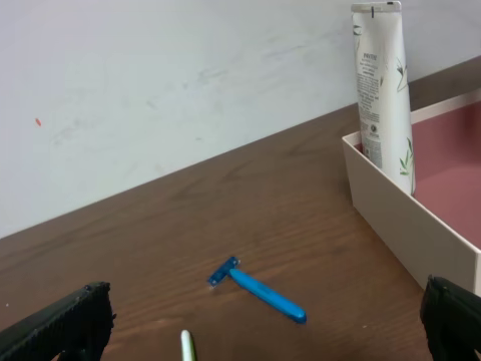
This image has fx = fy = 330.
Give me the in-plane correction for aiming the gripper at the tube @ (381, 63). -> right: 104 millimetres; up: 40 millimetres
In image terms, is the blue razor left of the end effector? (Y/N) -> N
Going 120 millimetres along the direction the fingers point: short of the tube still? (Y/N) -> Y
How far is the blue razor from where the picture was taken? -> 284 millimetres
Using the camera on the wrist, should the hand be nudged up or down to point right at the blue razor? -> down
